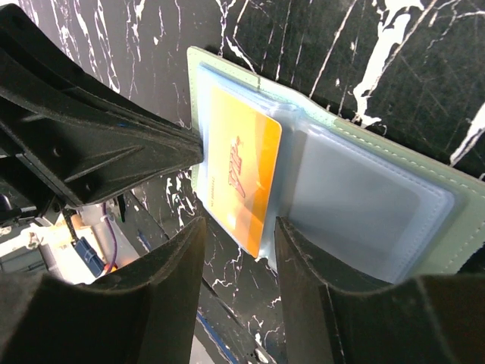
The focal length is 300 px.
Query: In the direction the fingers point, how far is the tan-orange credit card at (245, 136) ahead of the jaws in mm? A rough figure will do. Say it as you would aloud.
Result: Thirty-one millimetres.
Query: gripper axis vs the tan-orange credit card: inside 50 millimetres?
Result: Yep.
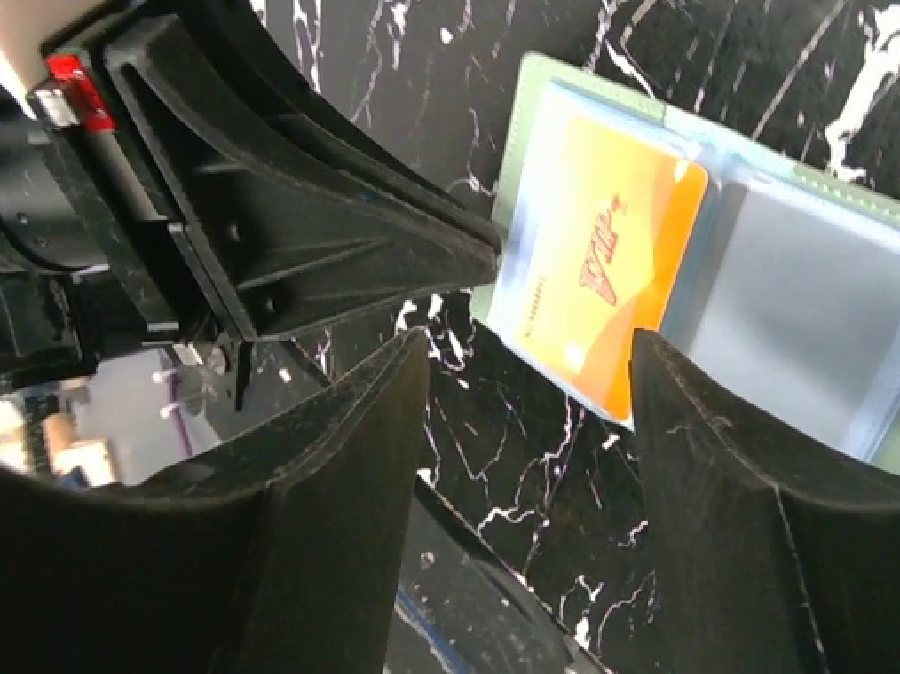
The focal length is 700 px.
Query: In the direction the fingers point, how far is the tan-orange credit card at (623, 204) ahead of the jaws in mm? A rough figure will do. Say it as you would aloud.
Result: Sixty-six millimetres.
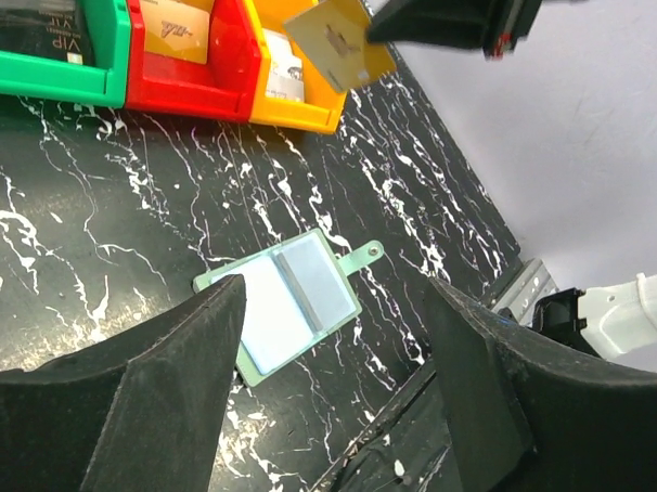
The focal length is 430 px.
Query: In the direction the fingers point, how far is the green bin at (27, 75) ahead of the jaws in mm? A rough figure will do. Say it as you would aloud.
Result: Two hundred five millimetres.
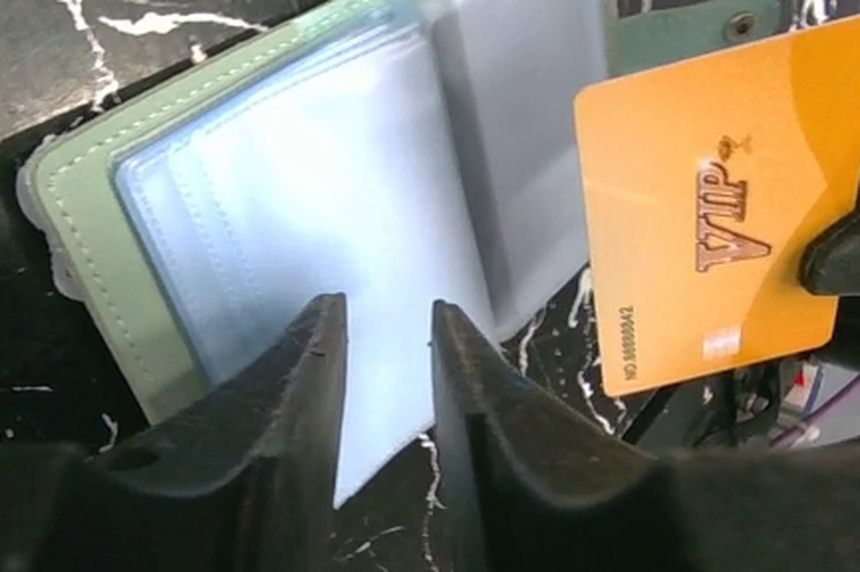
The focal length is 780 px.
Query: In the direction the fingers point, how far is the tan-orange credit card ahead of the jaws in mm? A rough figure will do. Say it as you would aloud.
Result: Twenty millimetres.
